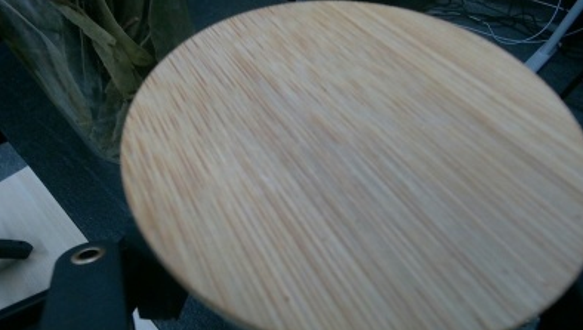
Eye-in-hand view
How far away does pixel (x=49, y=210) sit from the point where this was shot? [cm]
Depth: 38.0 centimetres.
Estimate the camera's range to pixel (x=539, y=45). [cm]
About 162.3 centimetres.
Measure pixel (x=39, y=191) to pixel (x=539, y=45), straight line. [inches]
Estimated: 82.3 inches.
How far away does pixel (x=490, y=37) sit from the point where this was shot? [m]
I'd estimate 1.693 metres.
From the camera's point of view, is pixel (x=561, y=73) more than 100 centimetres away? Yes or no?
yes
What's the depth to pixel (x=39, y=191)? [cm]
It's about 39.6 centimetres away.
